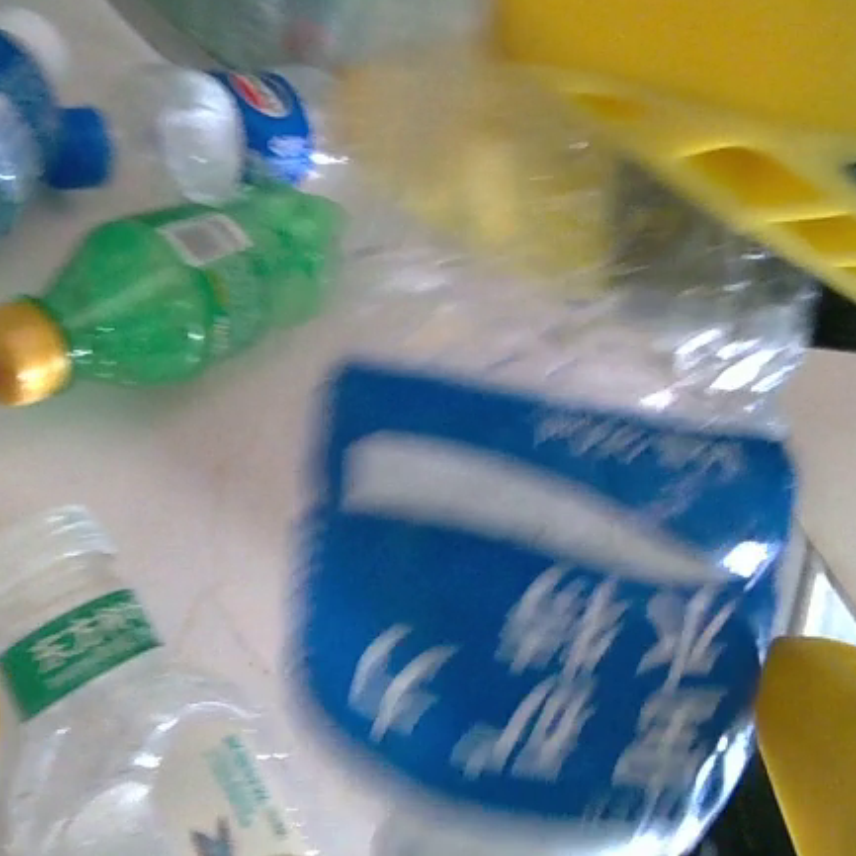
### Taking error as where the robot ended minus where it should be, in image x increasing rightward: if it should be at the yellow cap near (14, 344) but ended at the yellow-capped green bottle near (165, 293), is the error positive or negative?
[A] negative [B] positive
B

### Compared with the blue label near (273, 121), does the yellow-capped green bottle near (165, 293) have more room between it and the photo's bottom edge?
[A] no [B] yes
A

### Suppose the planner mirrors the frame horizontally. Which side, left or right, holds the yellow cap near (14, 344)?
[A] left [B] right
B

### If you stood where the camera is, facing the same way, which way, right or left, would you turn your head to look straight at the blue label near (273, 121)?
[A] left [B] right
A

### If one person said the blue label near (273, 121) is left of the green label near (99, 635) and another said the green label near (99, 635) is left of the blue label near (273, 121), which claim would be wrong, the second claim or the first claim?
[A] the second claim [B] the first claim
B

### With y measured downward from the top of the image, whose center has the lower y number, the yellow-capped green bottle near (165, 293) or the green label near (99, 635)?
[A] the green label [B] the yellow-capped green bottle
B

